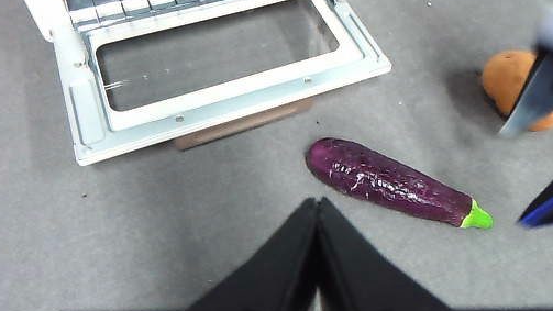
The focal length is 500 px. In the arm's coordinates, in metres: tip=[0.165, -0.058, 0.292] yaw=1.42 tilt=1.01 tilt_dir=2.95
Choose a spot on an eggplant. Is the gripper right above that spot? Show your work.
Eggplant: at (390, 181)
Spot straight below the gripper: below the image
Gap right in the image ≈ 0.081 m
Gap up in the image ≈ 0.164 m
Image right, in the arm's axes = (cos(yaw), sin(yaw)) = (cos(1.42), sin(1.42)) = (0.150, 0.989)
Image up, in the arm's axes = (-sin(yaw), cos(yaw)) = (-0.989, 0.150)
Move = gap right · image right + gap up · image up = 0.081 · (0.150, 0.989) + 0.164 · (-0.989, 0.150) = (-0.150, 0.105) m
New position = tip + move = (0.165, -0.058) + (-0.150, 0.105) = (0.015, 0.047) m
Length of the move = √((-0.150)² + 0.105²) = 0.183 m
Lined up (within 0.02 m)? 0.183 ≥ 0.02, so no
